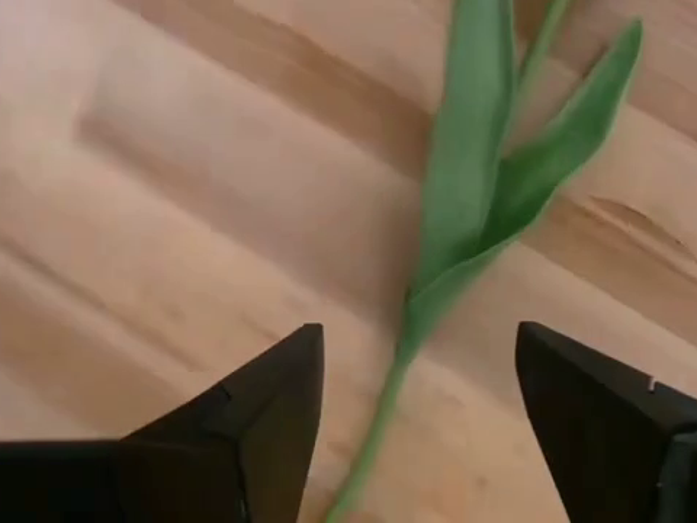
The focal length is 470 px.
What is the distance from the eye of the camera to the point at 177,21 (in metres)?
0.14

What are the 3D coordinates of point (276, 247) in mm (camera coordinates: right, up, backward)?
(-22, 4, -147)

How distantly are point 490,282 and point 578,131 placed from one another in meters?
0.05

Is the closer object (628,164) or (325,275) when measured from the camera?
(628,164)

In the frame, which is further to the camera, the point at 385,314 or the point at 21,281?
the point at 21,281

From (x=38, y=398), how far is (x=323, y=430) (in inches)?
4.22

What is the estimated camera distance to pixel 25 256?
0.547ft

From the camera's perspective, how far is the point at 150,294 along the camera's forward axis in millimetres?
160

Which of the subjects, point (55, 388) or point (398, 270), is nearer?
point (398, 270)

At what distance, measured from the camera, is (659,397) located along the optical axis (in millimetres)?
67

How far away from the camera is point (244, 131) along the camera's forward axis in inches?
5.56

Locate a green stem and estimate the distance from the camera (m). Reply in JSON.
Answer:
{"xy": [379, 422], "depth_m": 0.150}

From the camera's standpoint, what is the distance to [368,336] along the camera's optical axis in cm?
14.6

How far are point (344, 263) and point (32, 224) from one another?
107mm

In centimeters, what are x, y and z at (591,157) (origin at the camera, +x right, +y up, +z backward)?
(6.5, 2.8, -12.2)

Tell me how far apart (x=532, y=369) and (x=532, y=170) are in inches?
2.24

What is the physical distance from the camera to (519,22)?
12.0 centimetres

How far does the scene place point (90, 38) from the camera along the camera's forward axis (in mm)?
145
